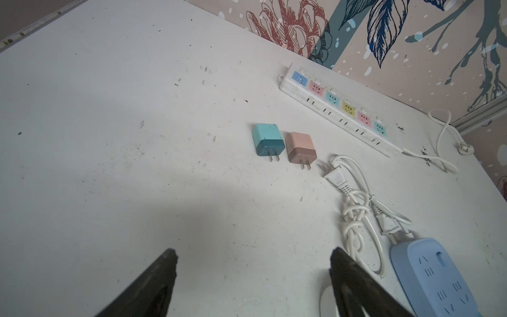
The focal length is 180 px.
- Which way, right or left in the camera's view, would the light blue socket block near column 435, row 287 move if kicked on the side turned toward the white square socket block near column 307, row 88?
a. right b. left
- a
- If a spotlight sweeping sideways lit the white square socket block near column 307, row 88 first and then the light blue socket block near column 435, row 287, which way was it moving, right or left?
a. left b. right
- b
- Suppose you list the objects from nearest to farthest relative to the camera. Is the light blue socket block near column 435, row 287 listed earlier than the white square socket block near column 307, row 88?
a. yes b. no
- a
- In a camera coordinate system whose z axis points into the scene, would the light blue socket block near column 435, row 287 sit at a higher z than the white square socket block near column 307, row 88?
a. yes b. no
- b
